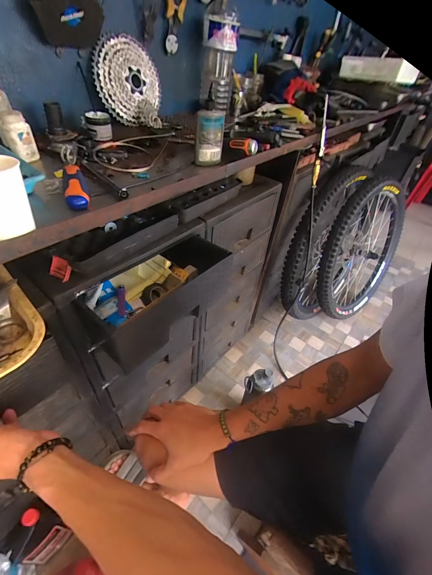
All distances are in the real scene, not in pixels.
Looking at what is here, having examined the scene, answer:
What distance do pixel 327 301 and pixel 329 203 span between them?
47.2cm

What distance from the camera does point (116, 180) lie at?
1.699ft

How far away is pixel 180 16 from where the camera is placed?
2.355 feet

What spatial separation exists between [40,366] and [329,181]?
112.7cm

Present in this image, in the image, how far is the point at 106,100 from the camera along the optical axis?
685 millimetres

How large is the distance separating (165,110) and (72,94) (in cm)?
43.2

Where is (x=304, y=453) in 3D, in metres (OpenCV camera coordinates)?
(0.166, 0.312, 0.517)

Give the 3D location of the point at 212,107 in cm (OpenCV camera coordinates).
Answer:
(-0.6, -34.7, 53.1)

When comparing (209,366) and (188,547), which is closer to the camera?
(188,547)

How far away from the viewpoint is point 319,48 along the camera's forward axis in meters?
1.346

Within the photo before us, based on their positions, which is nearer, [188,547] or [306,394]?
[188,547]

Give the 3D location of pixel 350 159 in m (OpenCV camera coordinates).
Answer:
(0.615, -0.586, 1.267)

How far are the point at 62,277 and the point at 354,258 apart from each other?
4.570 ft

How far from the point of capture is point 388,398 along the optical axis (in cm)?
36.8

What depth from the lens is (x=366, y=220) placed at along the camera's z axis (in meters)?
1.373

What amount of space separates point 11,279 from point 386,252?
5.654 feet

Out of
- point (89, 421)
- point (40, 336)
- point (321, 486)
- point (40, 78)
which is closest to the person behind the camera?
point (40, 336)

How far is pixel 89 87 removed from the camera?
66.1 centimetres

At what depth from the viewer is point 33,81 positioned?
0.591 meters

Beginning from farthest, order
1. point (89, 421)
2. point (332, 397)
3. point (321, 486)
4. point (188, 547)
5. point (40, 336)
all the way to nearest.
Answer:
point (89, 421) → point (321, 486) → point (332, 397) → point (40, 336) → point (188, 547)

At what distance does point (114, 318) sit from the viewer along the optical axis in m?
0.565

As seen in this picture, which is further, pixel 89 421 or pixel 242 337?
pixel 242 337

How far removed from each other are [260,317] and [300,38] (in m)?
1.325
